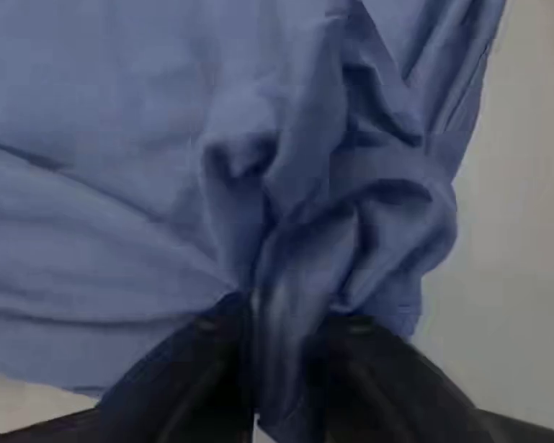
Q1. Estimate the camera's range to point (136,258).
1. 7 centimeters
2. 13 centimeters
A1. 2. 13 centimeters

Q2. Looking at this photo, what's the depth of point (139,429)?
1. 6 centimeters
2. 3 centimeters
A2. 1. 6 centimeters

Q3. How far is point (6,323) to point (136,258)?
1. 7 centimeters
2. 14 centimeters
3. 30 centimeters
A3. 1. 7 centimeters

Q4. Say how far point (530,63) is from point (150,374).
1. 17 centimeters
2. 9 centimeters
3. 33 centimeters
A4. 1. 17 centimeters

Q5. What depth would a depth sensor at the camera report for point (530,63)?
1. 7 centimeters
2. 3 centimeters
3. 28 centimeters
4. 14 centimeters
A5. 4. 14 centimeters

Q6. Point (307,312) closer than 20 centimeters to the lens?
1. No
2. Yes
A6. 2. Yes

Q7. What depth does the camera see point (150,374) at?
1. 6 centimeters
2. 19 centimeters
3. 12 centimeters
4. 8 centimeters
A7. 4. 8 centimeters

